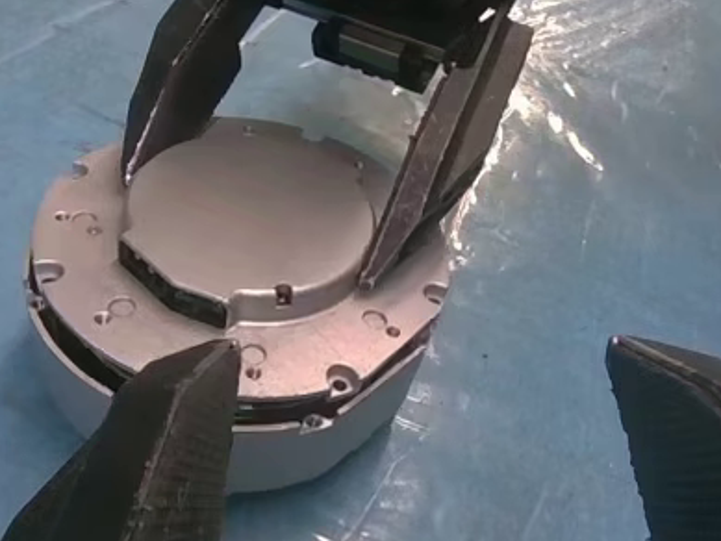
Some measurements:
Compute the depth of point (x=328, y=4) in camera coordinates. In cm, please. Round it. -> 19 cm
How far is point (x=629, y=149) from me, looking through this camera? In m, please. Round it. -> 0.32 m
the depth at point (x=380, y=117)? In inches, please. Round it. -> 12 in
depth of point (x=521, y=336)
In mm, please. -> 219 mm
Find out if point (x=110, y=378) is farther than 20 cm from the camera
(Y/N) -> N
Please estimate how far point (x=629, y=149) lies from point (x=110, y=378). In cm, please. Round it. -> 25 cm
